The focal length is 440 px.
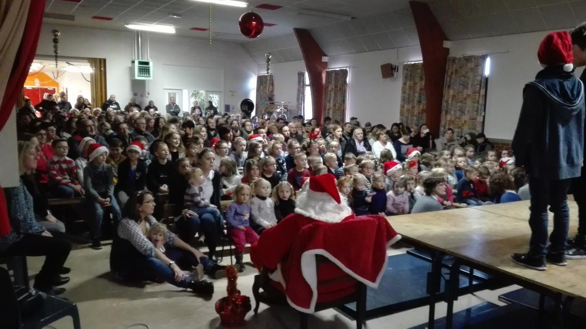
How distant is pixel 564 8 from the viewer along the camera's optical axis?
24.3ft

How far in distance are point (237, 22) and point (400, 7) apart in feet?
14.7

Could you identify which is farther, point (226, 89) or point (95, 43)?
point (226, 89)

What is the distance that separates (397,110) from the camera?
11.3 metres

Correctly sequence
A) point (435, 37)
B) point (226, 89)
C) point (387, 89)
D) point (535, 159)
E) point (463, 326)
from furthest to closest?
point (226, 89) > point (387, 89) > point (435, 37) > point (463, 326) > point (535, 159)

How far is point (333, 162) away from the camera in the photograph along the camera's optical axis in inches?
218

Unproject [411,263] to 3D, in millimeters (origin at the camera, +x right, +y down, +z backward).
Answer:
(1013, 841, -3734)

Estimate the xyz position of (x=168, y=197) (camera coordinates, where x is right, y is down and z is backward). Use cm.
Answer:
(-125, 33, -440)

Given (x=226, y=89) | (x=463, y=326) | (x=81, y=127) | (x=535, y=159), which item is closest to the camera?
(x=535, y=159)

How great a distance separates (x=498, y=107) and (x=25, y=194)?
863cm

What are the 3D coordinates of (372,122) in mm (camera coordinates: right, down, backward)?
(2202, -1155, -12078)

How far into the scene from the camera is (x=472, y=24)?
29.5 feet

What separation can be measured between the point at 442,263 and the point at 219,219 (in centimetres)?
219

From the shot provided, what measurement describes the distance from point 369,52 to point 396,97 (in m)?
1.60

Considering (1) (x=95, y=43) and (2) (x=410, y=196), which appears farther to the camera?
(1) (x=95, y=43)

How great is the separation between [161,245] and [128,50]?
12466 mm

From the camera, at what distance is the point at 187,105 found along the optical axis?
1581 cm

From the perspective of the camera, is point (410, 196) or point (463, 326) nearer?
point (463, 326)

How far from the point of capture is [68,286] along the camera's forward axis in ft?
11.4

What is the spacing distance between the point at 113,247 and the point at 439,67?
8422 mm

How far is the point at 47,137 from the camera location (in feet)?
18.6

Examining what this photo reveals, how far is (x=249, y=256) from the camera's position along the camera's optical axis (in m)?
4.38

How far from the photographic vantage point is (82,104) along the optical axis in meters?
12.1
